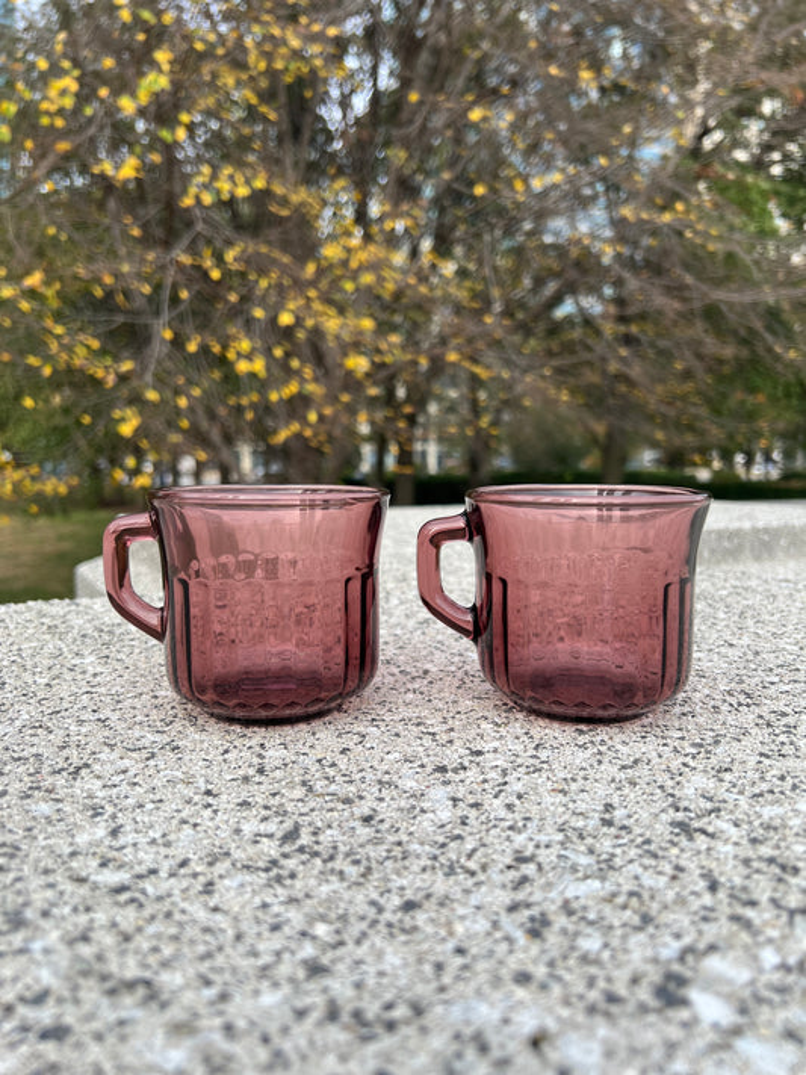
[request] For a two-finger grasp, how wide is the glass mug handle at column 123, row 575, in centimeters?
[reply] About 2.2 centimeters
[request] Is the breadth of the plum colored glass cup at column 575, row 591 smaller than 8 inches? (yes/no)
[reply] Yes
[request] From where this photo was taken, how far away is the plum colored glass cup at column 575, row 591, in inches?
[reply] About 13.6 inches
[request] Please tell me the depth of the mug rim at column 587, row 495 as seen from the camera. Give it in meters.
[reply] About 0.377 meters
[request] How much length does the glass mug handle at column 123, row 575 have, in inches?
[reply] About 1.8 inches
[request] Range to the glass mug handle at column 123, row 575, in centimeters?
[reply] About 36.4 centimeters
